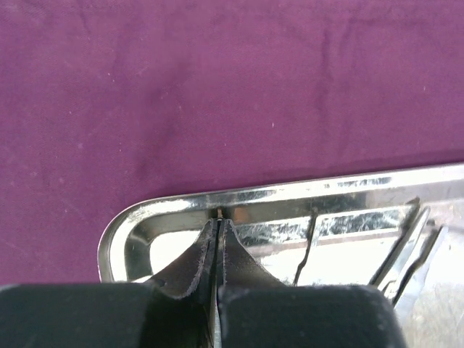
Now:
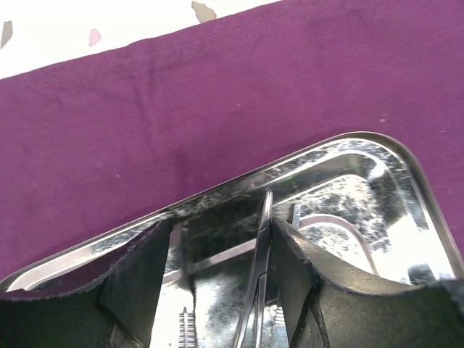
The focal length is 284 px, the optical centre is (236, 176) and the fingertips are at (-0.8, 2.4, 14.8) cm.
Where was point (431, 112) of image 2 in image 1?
out of view
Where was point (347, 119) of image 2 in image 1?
out of view
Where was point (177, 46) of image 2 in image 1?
[390, 1]
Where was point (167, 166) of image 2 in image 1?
[331, 130]
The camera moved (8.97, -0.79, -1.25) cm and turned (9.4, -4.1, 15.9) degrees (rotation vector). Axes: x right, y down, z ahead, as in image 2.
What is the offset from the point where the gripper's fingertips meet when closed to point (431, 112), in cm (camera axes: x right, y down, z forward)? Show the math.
Match in image 1: out of view, so can't triangulate
Depth by eye ≈ 14.9 cm
Right of the camera ≈ 10.4 cm
Down from the camera ≈ -3.4 cm
From the fingertips = (right, down, depth) - fingertips = (10.4, -3.4, 14.9) - (-0.8, 2.4, 14.8) = (11.2, -5.8, 0.1) cm
Would the fingertips close on that exact spot? no
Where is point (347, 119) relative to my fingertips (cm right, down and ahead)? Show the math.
Match in image 1: out of view, so can't triangulate
Depth by eye ≈ 15.0 cm
Right of the camera = (x - centre x) × depth / focal length = (347 - 236) × 15.0 / 284 = 5.9 cm
Down from the camera = (y - centre y) × depth / focal length = (119 - 176) × 15.0 / 284 = -3.0 cm
From the fingertips = (right, down, depth) - fingertips = (5.9, -3.0, 15.0) - (-0.8, 2.4, 14.8) = (6.7, -5.4, 0.2) cm
Would the fingertips close on that exact spot? no
